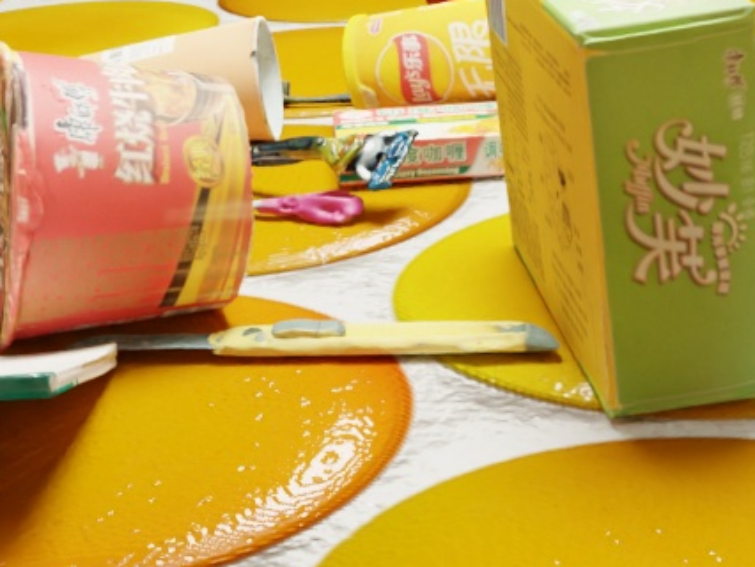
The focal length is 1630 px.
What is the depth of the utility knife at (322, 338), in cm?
70.1
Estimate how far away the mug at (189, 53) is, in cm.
102.2
